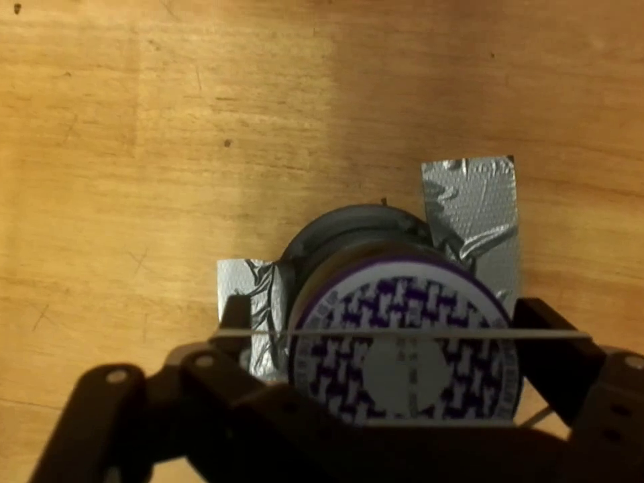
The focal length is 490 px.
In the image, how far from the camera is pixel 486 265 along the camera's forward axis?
0.895 ft

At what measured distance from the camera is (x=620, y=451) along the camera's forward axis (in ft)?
0.272

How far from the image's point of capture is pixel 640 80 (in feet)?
0.883

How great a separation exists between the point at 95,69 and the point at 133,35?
29 mm

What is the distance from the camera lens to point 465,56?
270 mm

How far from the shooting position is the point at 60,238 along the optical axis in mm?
278

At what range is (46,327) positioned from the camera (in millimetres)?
280

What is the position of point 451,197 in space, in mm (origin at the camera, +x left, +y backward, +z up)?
(-70, -272, 24)

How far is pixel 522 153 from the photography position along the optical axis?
0.272m

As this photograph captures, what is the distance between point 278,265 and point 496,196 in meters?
0.123

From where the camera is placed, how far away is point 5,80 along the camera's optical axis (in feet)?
0.899

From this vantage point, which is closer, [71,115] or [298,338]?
[298,338]

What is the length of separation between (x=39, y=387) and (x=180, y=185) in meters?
0.147

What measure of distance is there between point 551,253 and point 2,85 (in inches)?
12.70

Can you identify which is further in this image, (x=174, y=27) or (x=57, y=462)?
(x=174, y=27)

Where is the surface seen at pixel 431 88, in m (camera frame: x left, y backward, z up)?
(-0.059, -0.271, 0.083)

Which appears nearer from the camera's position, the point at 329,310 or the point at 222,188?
the point at 329,310

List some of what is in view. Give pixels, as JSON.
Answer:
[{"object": "rubber band", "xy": [328, 333]}]
